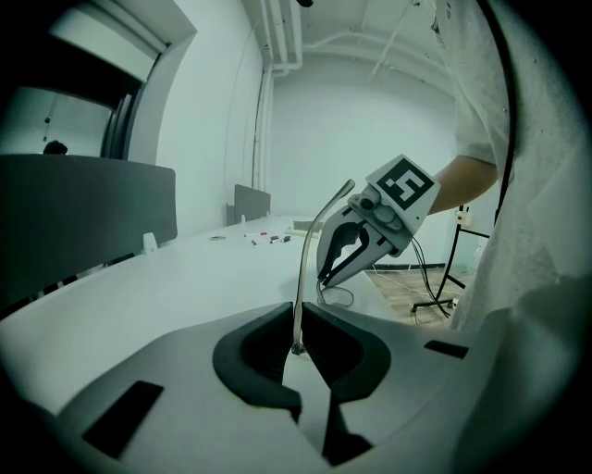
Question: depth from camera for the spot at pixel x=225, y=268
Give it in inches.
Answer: The depth is 10.9 in.

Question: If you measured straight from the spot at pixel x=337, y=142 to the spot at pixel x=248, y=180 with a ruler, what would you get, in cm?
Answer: I get 120.0 cm.

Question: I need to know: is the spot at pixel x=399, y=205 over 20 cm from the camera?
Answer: no

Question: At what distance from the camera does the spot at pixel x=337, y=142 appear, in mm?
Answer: Roughly 1534 mm from the viewpoint.

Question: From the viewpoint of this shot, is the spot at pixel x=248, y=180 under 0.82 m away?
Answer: no

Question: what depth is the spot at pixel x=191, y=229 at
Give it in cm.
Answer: It's roughly 56.6 cm from the lens.

